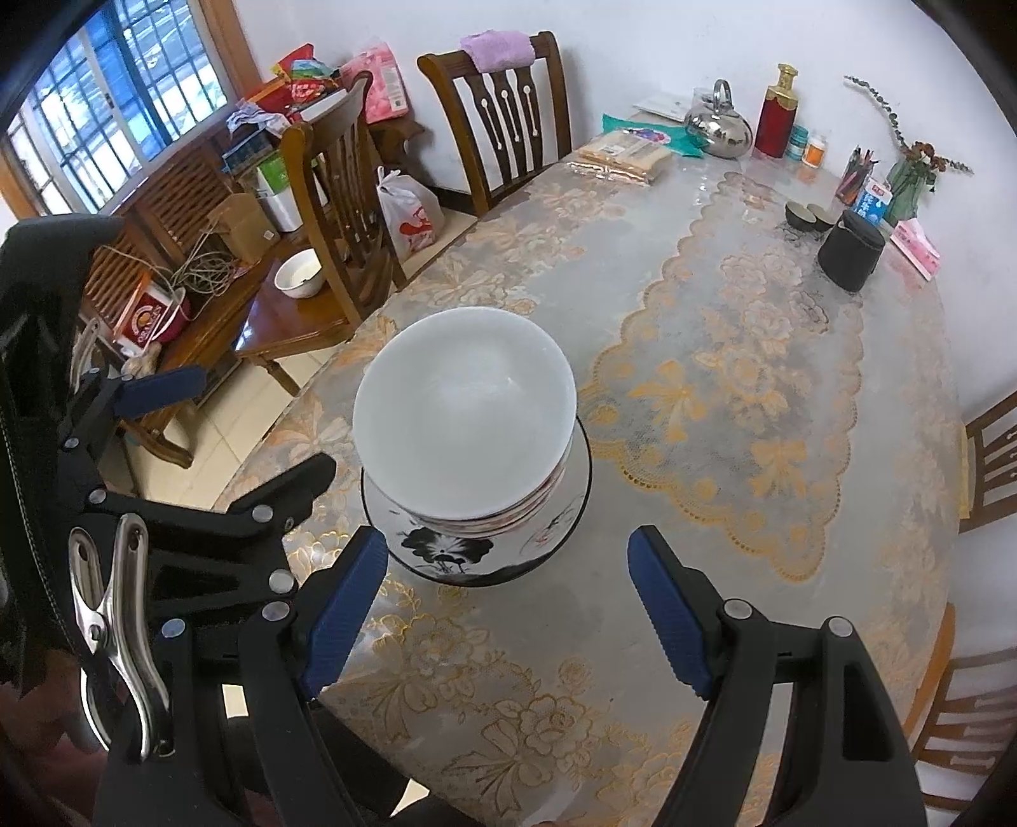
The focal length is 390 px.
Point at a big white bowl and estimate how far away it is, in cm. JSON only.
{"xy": [464, 409], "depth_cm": 22.9}
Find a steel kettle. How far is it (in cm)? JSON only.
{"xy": [715, 127], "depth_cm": 52.1}
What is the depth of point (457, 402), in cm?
23.1
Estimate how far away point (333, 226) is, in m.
0.749
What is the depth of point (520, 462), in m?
0.198
